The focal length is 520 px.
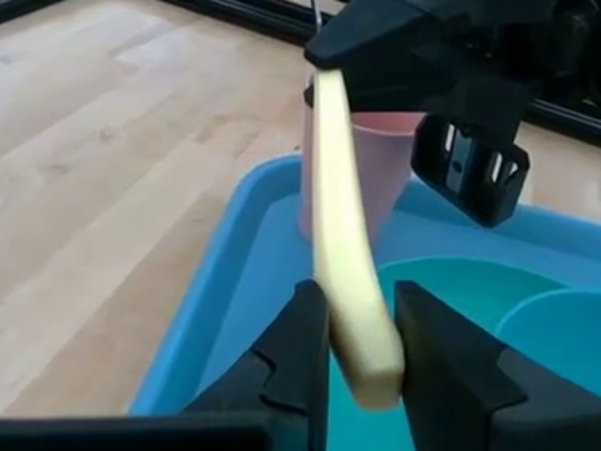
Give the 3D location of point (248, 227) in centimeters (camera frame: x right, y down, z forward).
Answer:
(-3.4, 0.1, 34.3)

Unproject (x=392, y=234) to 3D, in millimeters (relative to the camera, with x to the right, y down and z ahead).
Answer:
(66, 6, 375)

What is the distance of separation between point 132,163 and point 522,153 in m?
0.280

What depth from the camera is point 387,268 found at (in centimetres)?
29.1

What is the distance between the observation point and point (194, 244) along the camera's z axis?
34.0cm

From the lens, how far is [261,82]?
0.521 meters

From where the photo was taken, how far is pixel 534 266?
0.375 meters

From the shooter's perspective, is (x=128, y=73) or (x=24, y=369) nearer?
(x=24, y=369)

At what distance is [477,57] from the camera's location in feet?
0.602

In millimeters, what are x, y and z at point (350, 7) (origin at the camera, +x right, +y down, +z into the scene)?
(16, -69, 163)

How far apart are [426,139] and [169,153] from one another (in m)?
0.228

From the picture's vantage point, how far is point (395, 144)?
266mm

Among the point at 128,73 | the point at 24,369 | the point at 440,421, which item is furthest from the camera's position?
the point at 128,73

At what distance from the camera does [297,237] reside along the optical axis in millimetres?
356

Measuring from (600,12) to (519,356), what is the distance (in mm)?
153

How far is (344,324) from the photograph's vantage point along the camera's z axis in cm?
9.8

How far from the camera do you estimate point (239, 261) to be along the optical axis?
324 millimetres

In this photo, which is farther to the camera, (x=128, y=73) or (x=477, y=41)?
(x=128, y=73)

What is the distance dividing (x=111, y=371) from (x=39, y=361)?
36 millimetres

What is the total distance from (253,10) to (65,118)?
11.78 inches

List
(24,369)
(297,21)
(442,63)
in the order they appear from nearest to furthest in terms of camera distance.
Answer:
1. (442,63)
2. (24,369)
3. (297,21)

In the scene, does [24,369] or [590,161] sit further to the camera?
[590,161]

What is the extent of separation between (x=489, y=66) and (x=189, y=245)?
21.9 cm
